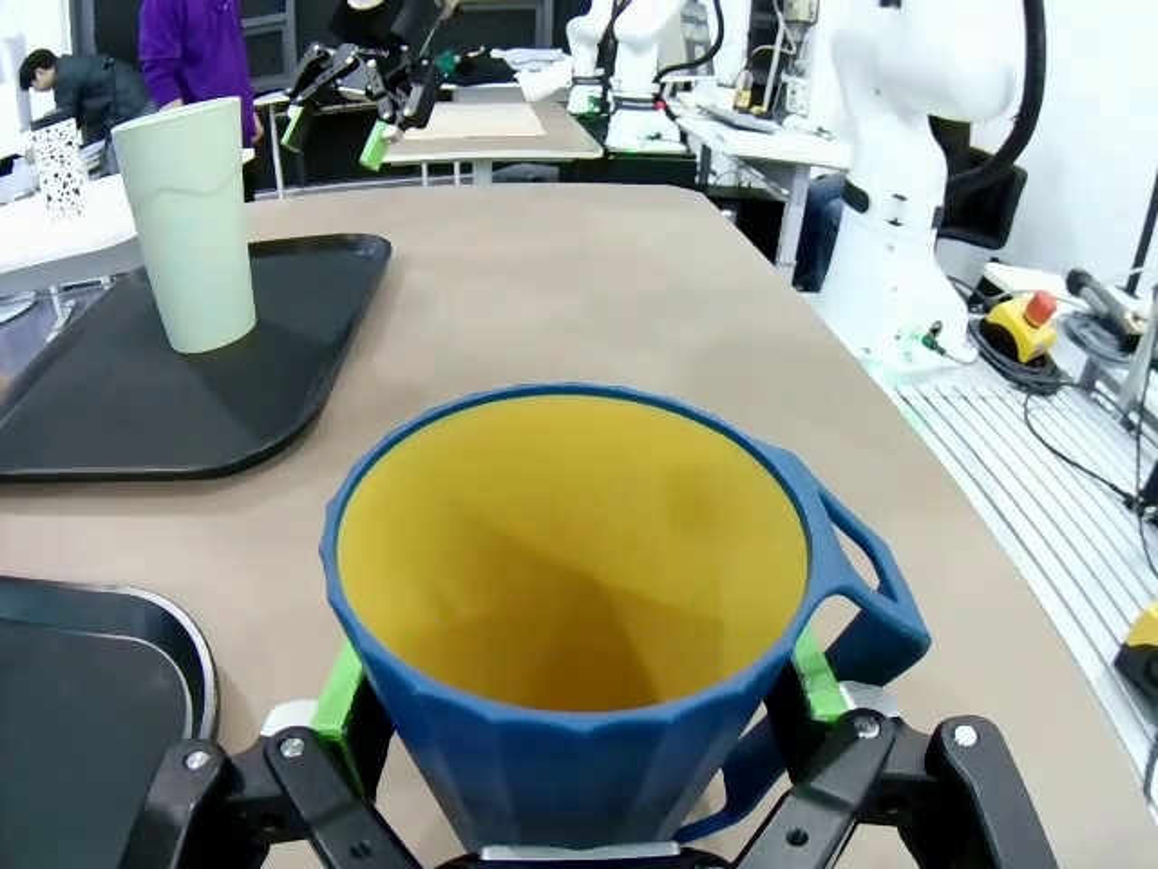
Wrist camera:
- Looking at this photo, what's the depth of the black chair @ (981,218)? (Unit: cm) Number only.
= 225.7
